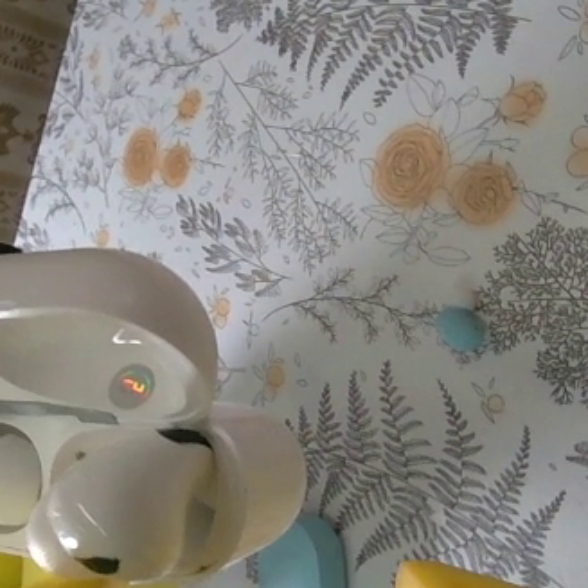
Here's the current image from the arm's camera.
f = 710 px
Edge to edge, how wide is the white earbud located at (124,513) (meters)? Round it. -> It's about 0.02m across.
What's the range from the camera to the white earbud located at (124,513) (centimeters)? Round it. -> 8cm from the camera.
